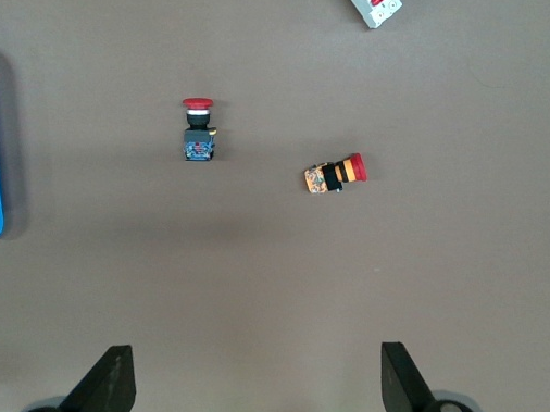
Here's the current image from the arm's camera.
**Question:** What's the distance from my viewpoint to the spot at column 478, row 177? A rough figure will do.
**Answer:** 22 in.

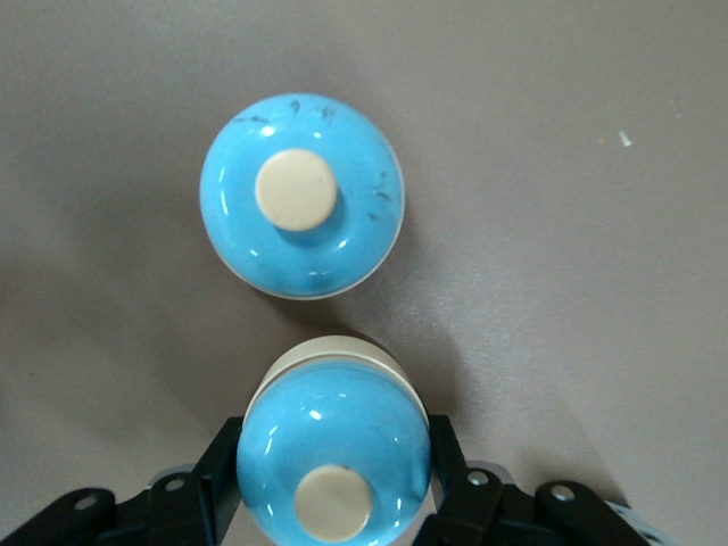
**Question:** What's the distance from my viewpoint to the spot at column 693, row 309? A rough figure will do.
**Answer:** 6 in.

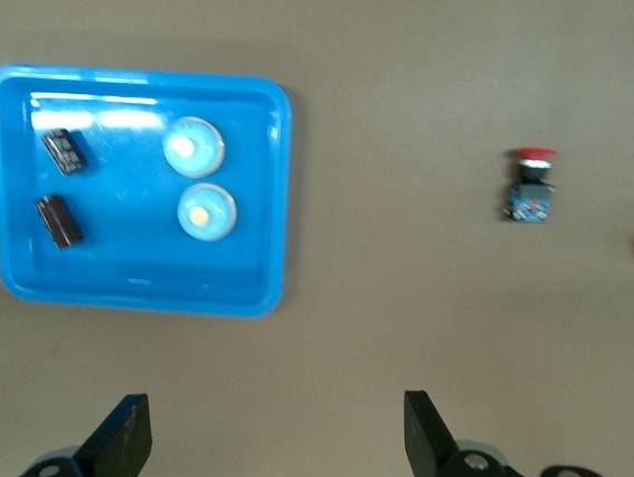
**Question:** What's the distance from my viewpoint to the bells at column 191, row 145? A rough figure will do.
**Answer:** 18 in.

